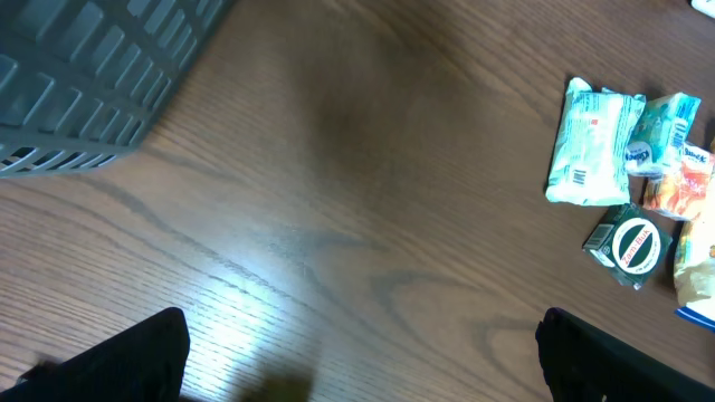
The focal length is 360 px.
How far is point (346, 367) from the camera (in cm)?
34.0
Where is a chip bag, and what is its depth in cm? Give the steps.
Pixel: (601, 113)
Edges: (586, 204), (608, 90)
Span in the image = √((608 − 586)² + (204 − 90)²) = 116 px
Real span ≈ 11.1 cm
Depth = focal length × real span ÷ span in the image = 360 × 11.1 ÷ 116 = 34.4 cm
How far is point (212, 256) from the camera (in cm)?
32.1
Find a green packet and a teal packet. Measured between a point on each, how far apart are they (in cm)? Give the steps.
Green packet: at (627, 245), depth ≈ 35.7 cm
Teal packet: at (654, 152), depth ≈ 33.6 cm
Offset across the image ≈ 9.0 cm
Depth offset = 35.7 − 33.6 = 2.1 cm
Straight-line distance = √(offset across the image² + depth offset²) = √(9.0² + 2.1²) = 9.2 cm
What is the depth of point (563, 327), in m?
0.08
